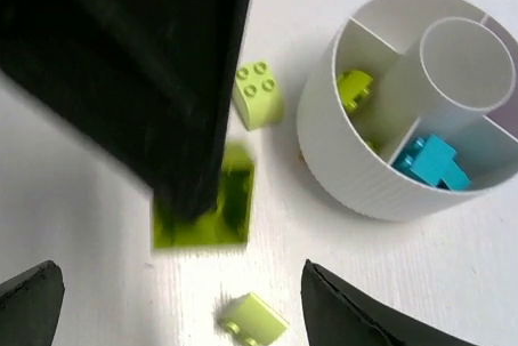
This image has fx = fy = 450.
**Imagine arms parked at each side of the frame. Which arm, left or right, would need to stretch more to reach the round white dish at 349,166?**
left

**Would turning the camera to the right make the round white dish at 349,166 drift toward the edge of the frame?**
no

